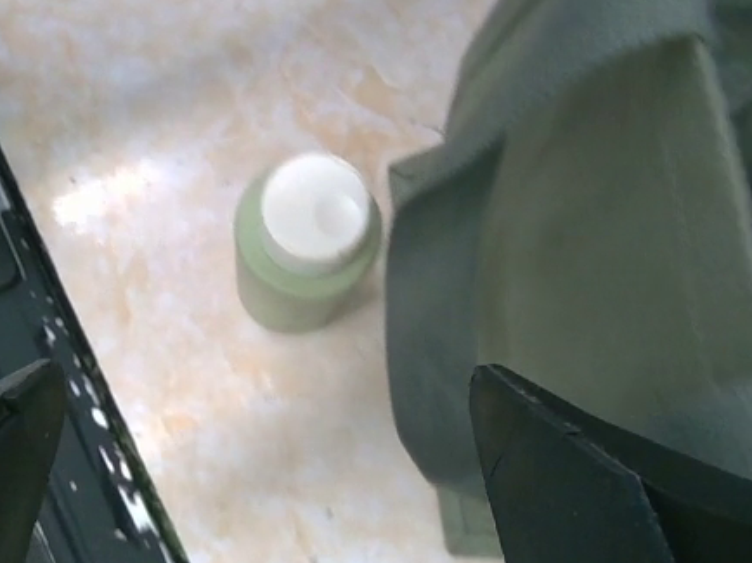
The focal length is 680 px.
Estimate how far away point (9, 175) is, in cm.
44.0
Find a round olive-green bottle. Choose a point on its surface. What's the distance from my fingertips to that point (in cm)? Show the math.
Where the fingertips would meet: at (268, 375), depth ~ 14.9 cm
Round olive-green bottle: at (307, 229), depth ~ 28.2 cm
Ahead = object depth - fingertip depth = 28.2 - 14.9 = 13.3 cm
Right of the fingertips ~ 1.3 cm
Down from the fingertips ~ -4.2 cm
Total distance = sqrt(ahead**2 + right**2 + down**2) = sqrt(13.3**2 + 1.3**2 + (-4.2)**2) = 14.0 cm
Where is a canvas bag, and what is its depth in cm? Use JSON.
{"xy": [685, 47], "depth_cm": 15.4}
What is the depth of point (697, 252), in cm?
15.5
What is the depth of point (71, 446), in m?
0.40
